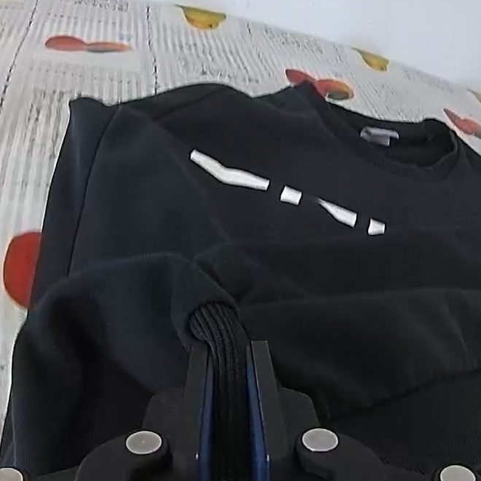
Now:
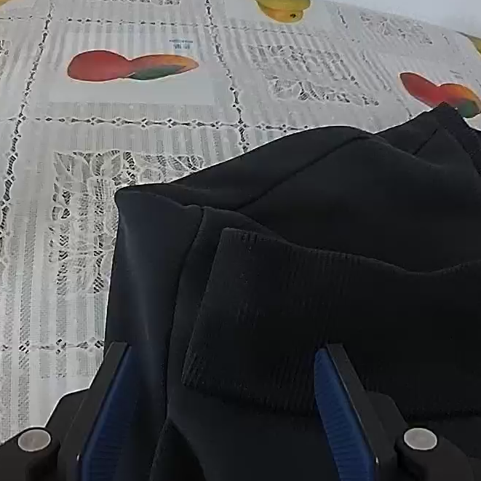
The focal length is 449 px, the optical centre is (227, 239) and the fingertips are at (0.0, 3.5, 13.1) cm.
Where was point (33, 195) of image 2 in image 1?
[17, 107]
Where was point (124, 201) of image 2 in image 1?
[73, 106]
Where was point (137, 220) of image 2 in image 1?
[79, 111]
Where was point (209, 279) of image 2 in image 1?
[120, 143]
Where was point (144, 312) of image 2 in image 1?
[77, 156]
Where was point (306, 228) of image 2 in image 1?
[185, 133]
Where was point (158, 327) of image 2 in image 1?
[85, 162]
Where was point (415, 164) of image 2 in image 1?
[269, 109]
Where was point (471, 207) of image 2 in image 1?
[316, 143]
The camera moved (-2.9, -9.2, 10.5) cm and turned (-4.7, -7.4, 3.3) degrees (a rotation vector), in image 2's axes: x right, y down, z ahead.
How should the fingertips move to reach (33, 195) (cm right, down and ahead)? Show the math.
Match in image 1: (17, 107)
Lens distortion: too large to triangulate
Depth: about 20.0 cm
Right of the camera: about -9.2 cm
Down from the camera: about -2.1 cm
Offset = (right, down, depth) - fingertips = (-9.2, -2.1, 20.0) - (0.0, 3.5, 13.1) = (-9.2, -5.6, 6.9) cm
Between the fingers? no
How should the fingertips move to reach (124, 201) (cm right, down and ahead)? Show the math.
Match in image 1: (73, 106)
Lens distortion: too large to triangulate
Depth: about 17.3 cm
Right of the camera = (x - centre x) * depth / focal length = (124 - 227) * 17.3 / 449 = -4.0 cm
Down from the camera = (y - centre y) * depth / focal length = (201 - 239) * 17.3 / 449 = -1.5 cm
Offset = (right, down, depth) - fingertips = (-4.0, -1.5, 17.3) - (0.0, 3.5, 13.1) = (-4.0, -5.0, 4.2) cm
Between the fingers? no
